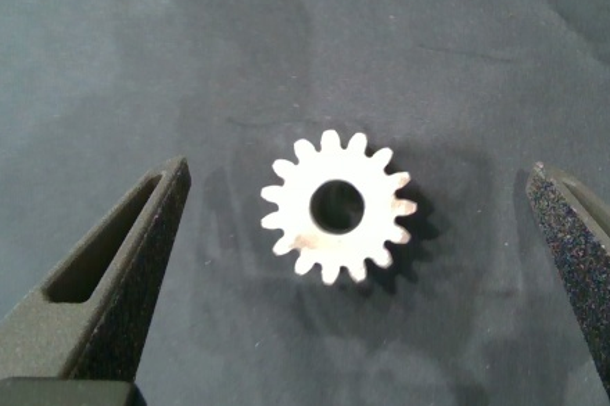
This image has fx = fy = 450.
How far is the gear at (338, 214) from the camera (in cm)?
12.2
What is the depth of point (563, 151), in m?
0.140
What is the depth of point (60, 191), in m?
0.156
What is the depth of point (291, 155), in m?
0.148
